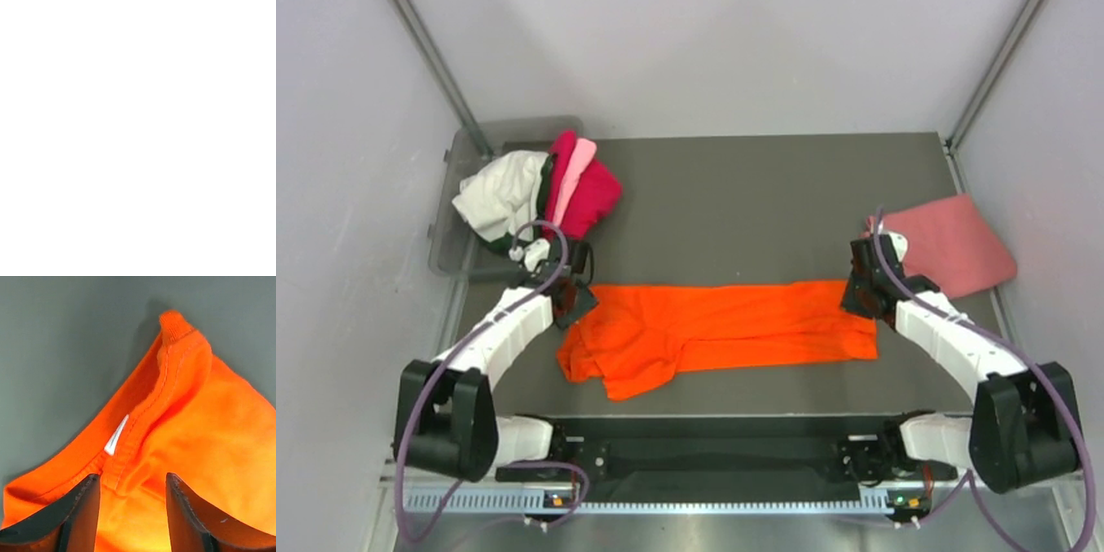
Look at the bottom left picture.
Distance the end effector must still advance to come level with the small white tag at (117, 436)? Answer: 35 mm
